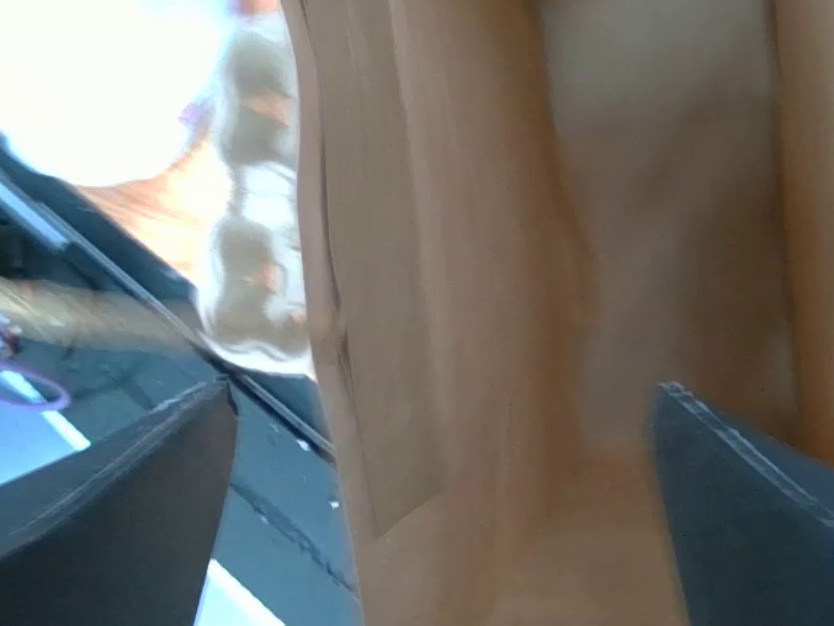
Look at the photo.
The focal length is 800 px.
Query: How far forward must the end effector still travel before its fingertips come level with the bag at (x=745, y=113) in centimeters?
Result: 25.9 cm
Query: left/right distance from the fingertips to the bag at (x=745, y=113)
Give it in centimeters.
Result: right by 15.8 cm
